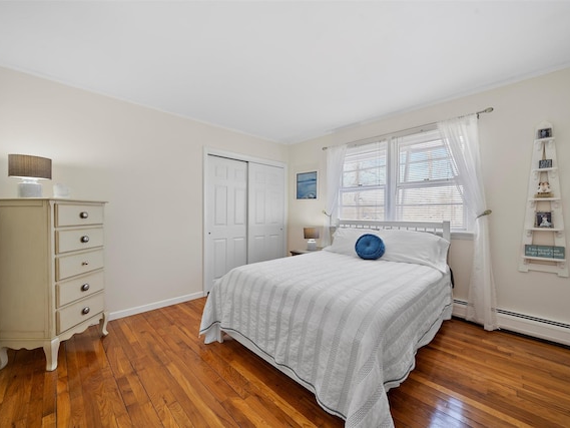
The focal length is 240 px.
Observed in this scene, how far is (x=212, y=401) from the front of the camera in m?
1.52

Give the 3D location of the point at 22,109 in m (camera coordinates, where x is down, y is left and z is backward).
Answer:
(-0.94, 2.36, -2.26)

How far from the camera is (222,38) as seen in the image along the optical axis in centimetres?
183

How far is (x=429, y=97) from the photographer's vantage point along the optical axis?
2722mm

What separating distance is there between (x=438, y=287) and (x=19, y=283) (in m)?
3.29

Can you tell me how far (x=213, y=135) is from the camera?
3.56 m

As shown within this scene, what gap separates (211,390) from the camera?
1612 millimetres

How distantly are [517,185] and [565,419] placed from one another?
190 centimetres

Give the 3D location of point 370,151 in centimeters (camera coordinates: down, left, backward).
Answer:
(-89, -123, -346)

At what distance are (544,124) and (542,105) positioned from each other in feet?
0.61

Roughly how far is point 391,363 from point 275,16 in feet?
7.49

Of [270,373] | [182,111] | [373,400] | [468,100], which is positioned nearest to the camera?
[373,400]

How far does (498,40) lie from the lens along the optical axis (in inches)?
71.4

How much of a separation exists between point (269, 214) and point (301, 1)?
3139 mm

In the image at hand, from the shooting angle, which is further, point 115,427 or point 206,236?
point 206,236

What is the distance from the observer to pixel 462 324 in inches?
99.7

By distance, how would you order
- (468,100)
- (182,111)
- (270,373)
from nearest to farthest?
1. (270,373)
2. (468,100)
3. (182,111)

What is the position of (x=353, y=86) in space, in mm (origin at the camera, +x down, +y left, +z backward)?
(-1319, -711, -2503)

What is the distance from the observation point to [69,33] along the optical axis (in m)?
1.82

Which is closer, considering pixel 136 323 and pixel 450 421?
pixel 450 421

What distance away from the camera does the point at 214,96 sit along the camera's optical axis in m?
2.75

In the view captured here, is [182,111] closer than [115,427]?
No

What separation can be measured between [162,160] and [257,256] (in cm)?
207
